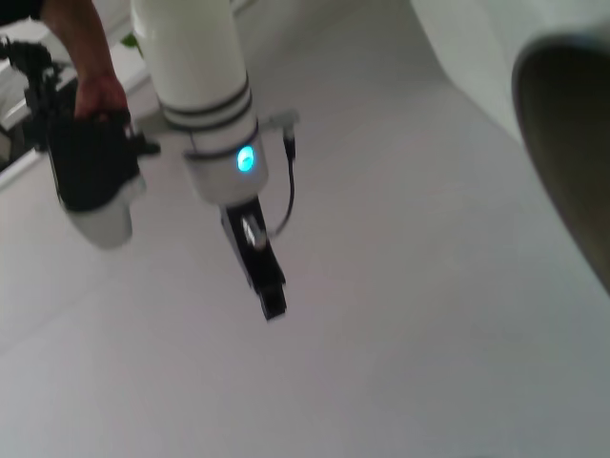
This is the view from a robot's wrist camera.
Where along the depth axis is the spot at (317, 88), counting from the camera?

From the viewpoint of this photo, the spot at (317, 88) is 88.3 centimetres away.

Kindly provide the distance between the spot at (80, 333) and the spot at (457, 391).

The distance separating the spot at (80, 333) and the spot at (457, 391) is roughly 49.6 centimetres.

What's the camera's distance to the spot at (80, 333)?

Along the camera's viewing axis, the spot at (80, 333) is 77.7 centimetres out.

Quick one: depth of the spot at (296, 405)?

The depth of the spot at (296, 405) is 59.3 centimetres.

distance the spot at (318, 389) and the spot at (459, 360)

Measured point to point, the spot at (318, 389) and the spot at (459, 360) are 14.4 centimetres apart.

Tell me the distance between the spot at (380, 430) and the spot at (296, 405).

In the real scene, the spot at (380, 430) and the spot at (296, 405) are separated by 9.2 centimetres, point to point.

What depth would a depth sensor at the camera report for the spot at (459, 360)?

From the viewpoint of this photo, the spot at (459, 360) is 55.8 centimetres away.

Range to the spot at (457, 391)?

The camera sees the spot at (457, 391) at a depth of 54.1 centimetres.

